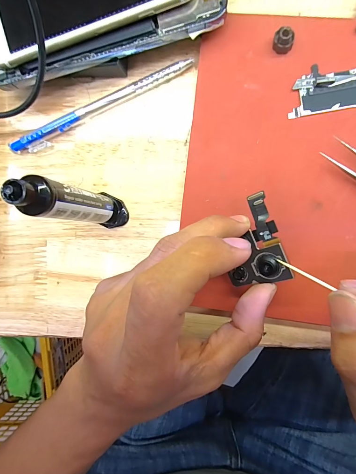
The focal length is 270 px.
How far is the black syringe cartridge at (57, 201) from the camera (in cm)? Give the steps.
Edge pixels: (0, 190), (128, 211)
Actual span across the line of sight ≈ 7.0 cm
Span in pixels = √((128 - 0)² + (211 - 190)²) = 130 px
Depth = focal length · actual span / span in pixels = 270 · 7.0 / 130 = 14.5 cm
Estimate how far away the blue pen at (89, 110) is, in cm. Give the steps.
Edge pixels: (10, 150), (194, 58)
Actual span across the line of sight ≈ 14.1 cm
Span in pixels = √((194 - 10)² + (150 - 58)²) = 206 px
Depth = focal length · actual span / span in pixels = 270 · 14.1 / 206 = 18.5 cm
